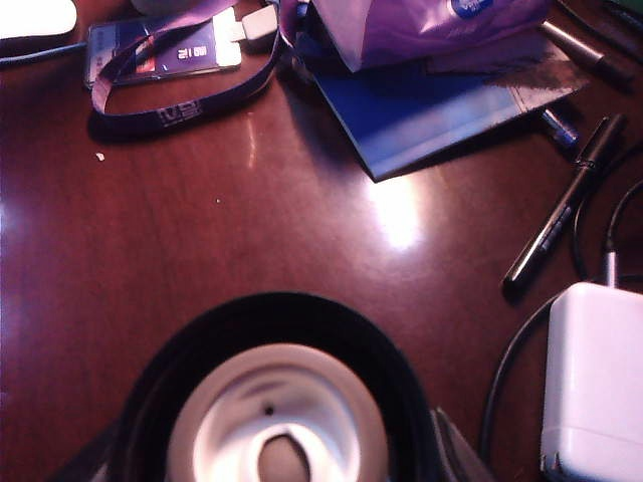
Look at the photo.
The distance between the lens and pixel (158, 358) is 92 mm.
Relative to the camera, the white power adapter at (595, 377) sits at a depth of 176 mm.
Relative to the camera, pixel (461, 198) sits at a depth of 257 mm.
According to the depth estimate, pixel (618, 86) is 296 mm from the camera.
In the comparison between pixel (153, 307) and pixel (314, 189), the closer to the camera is pixel (153, 307).
